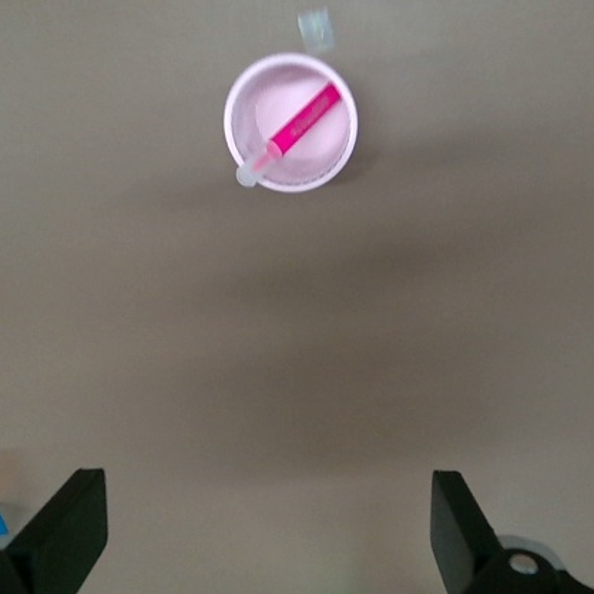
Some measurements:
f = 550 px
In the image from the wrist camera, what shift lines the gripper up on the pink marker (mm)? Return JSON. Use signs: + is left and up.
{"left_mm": 27, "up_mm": 110}
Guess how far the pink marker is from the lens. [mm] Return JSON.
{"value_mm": 366}
